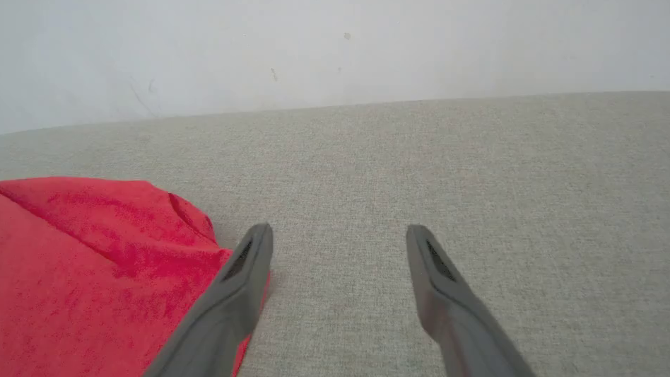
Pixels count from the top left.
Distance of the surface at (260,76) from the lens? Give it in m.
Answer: 0.569 meters
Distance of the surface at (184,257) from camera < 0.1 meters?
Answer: No
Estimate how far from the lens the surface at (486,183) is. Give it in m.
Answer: 0.259 meters
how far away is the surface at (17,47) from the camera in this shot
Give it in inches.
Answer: 23.5 inches
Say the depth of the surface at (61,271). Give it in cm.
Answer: 19.7 centimeters
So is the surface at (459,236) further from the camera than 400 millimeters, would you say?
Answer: No
